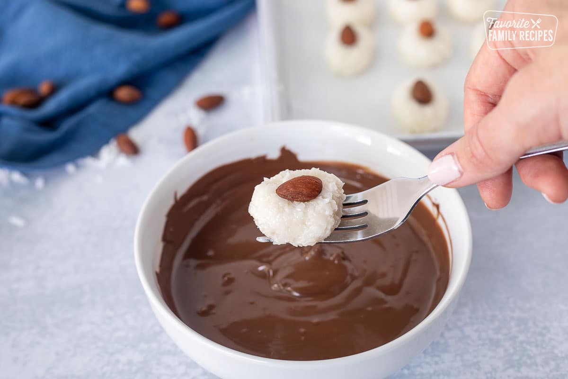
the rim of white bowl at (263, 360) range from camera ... 384 mm
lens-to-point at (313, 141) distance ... 491 mm
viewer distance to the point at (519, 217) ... 534 mm
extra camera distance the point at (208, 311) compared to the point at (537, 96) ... 81 mm
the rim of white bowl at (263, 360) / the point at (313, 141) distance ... 152 mm
